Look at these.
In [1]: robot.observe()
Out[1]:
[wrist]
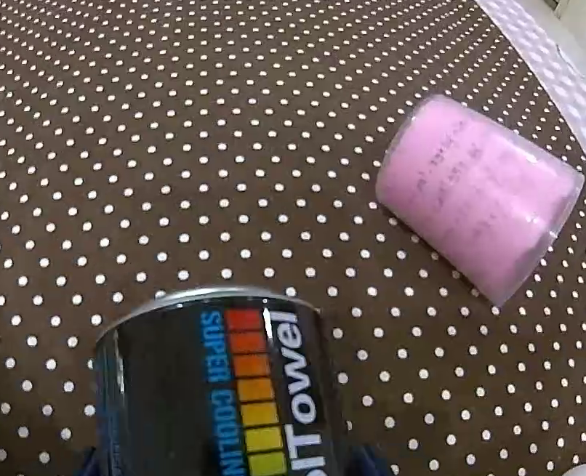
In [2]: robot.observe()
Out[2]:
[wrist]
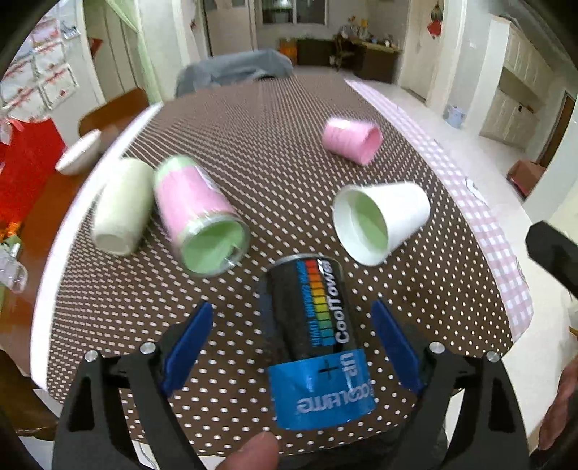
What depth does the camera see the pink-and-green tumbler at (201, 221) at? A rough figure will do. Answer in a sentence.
The camera is separated from the pink-and-green tumbler at (201, 221) by 16 cm.
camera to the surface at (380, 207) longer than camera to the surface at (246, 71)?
No
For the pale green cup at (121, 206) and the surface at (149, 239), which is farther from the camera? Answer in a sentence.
Measured from the camera, the farther of the pale green cup at (121, 206) and the surface at (149, 239) is the surface at (149, 239).
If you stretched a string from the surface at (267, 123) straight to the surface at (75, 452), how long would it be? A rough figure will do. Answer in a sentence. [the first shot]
A string stretched from the surface at (267, 123) to the surface at (75, 452) would measure 17 cm.
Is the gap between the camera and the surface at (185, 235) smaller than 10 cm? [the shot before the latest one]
No
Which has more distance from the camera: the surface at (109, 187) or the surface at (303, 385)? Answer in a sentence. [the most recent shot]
Between the surface at (303, 385) and the surface at (109, 187), the more distant from the lens is the surface at (109, 187).
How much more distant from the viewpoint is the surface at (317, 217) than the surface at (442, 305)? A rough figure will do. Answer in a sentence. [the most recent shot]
Behind the surface at (442, 305), at a greater camera distance, sits the surface at (317, 217), by 6 cm.
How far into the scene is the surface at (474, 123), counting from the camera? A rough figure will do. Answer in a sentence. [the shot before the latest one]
The picture puts the surface at (474, 123) at a depth of 16 cm.
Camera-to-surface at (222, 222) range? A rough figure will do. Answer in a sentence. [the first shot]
In camera coordinates, the surface at (222, 222) has a depth of 18 cm.
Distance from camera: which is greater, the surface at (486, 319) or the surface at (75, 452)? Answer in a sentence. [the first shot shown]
Comparing how far the surface at (486, 319) and the surface at (75, 452) are from the camera, the farther is the surface at (486, 319).
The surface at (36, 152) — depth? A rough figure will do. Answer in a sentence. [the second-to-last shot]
The range from the camera to the surface at (36, 152) is 19 cm.
